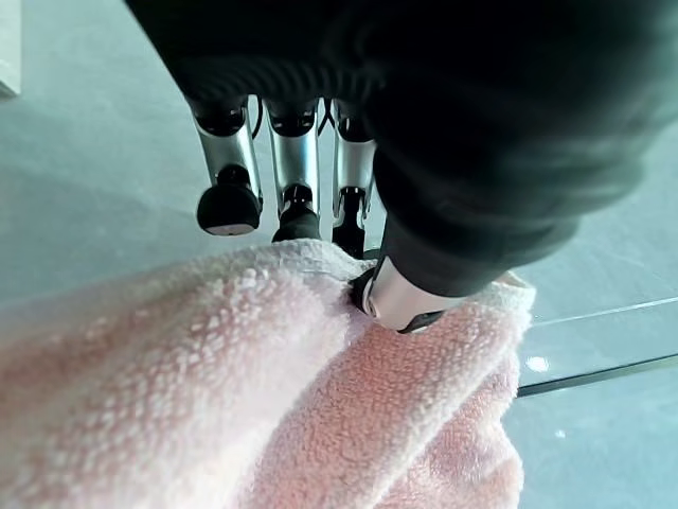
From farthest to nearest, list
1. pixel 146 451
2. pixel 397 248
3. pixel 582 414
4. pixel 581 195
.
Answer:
pixel 582 414 → pixel 146 451 → pixel 397 248 → pixel 581 195

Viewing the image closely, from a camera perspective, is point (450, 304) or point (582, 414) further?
point (582, 414)

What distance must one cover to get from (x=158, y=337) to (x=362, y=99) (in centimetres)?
11.4

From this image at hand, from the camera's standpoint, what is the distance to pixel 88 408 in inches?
4.98

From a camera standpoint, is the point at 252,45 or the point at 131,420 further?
the point at 131,420

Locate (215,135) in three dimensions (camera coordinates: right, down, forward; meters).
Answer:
(-0.050, -0.053, 0.128)

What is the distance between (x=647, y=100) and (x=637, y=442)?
0.34 meters

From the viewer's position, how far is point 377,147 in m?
0.07

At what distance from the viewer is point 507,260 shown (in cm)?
6.8

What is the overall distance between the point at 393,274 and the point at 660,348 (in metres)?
0.31

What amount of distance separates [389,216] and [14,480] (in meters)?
0.16

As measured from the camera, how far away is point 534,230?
0.06 m

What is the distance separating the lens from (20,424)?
0.13 meters

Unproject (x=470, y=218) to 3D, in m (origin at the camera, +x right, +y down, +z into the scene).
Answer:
(0.023, -0.010, 0.061)

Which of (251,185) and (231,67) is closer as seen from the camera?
(231,67)

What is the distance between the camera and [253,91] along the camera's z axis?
0.250 ft

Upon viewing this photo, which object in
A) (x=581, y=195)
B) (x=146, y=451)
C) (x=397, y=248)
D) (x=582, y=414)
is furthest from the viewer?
(x=582, y=414)

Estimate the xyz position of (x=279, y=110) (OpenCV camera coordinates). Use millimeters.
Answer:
(-25, -63, 129)

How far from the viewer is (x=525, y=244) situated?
0.214ft

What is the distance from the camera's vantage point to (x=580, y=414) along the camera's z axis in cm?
25.8

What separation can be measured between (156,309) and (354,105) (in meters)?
0.11

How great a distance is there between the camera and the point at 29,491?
0.12 m

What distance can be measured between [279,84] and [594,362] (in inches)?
12.13
